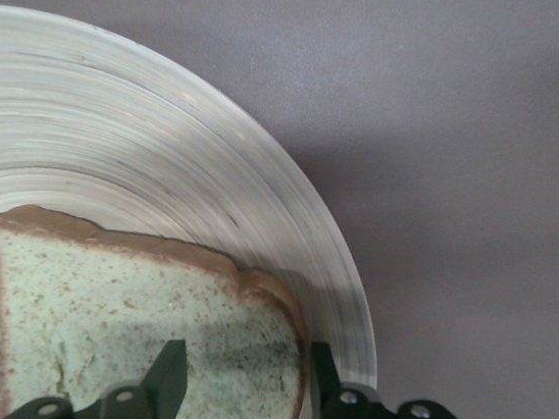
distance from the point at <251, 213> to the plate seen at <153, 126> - 52 mm
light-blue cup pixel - No light-blue cup visible
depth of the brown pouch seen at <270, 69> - Not visible
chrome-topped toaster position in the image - No chrome-topped toaster visible
